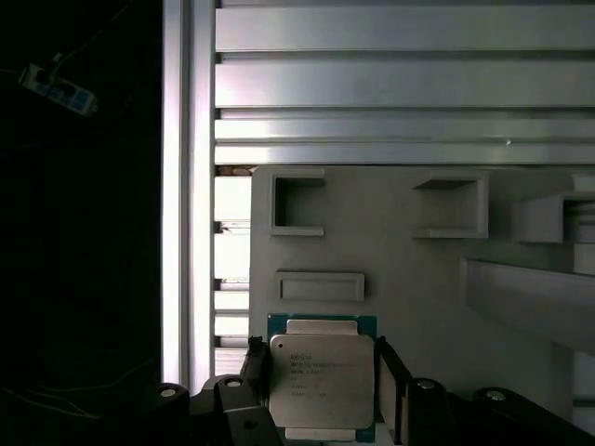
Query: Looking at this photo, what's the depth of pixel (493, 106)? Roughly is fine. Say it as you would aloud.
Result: Twenty-five centimetres
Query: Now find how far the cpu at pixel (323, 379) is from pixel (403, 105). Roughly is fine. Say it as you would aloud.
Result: Nineteen centimetres
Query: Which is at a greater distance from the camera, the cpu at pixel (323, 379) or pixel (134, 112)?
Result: Pixel (134, 112)
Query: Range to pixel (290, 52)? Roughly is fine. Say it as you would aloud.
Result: Twenty-six centimetres
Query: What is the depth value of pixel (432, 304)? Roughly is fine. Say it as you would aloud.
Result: Twenty-five centimetres
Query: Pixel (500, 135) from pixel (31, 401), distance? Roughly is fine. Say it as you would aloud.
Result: One hundred forty centimetres
